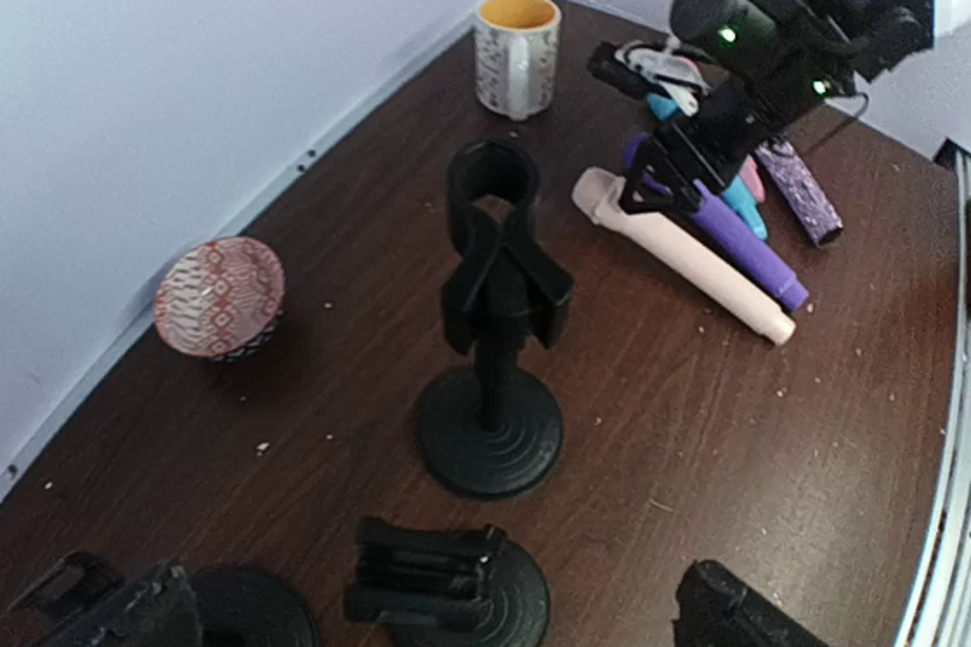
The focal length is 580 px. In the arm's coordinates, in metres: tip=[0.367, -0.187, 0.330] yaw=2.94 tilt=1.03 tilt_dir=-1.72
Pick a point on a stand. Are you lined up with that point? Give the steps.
Stand: pixel (488, 417)
Spot straight below the gripper: (462, 630)
Offset right in the picture ~ 0.012 m
Offset up in the picture ~ 0.153 m
Picture right, in the arm's axes = (cos(yaw), sin(yaw)) = (cos(2.94), sin(2.94)) = (-0.980, 0.200)
Picture up, in the arm's axes = (-sin(yaw), cos(yaw)) = (-0.200, -0.980)
Move = offset right * picture right + offset up * picture up = 0.012 * (-0.980, 0.200) + 0.153 * (-0.200, -0.980) = (-0.042, -0.148) m
Target = tip + move = (0.367, -0.187) + (-0.042, -0.148) = (0.325, -0.335) m
Length of the move = sqrt((-0.042)**2 + (-0.148)**2) = 0.154 m
Lined up (within 0.02 m)? 0.154 >= 0.02, so no
